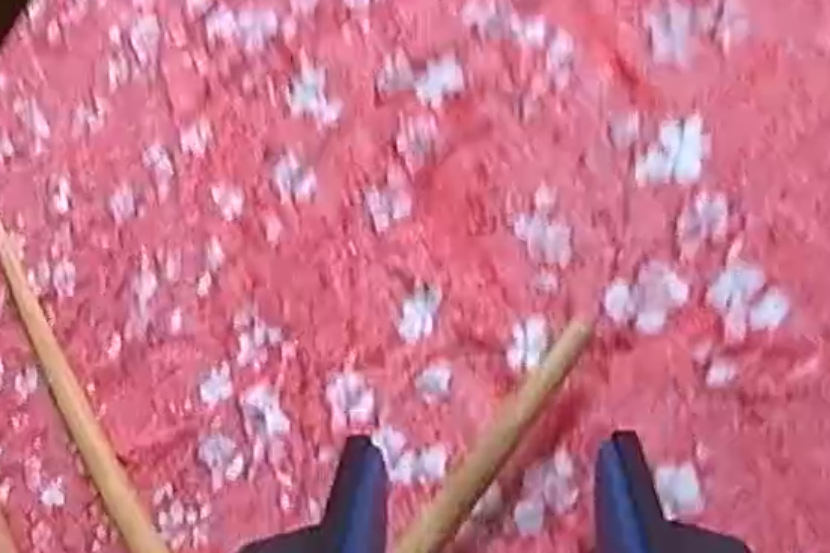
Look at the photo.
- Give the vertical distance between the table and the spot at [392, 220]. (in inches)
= 0.0
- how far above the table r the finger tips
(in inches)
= 0.6
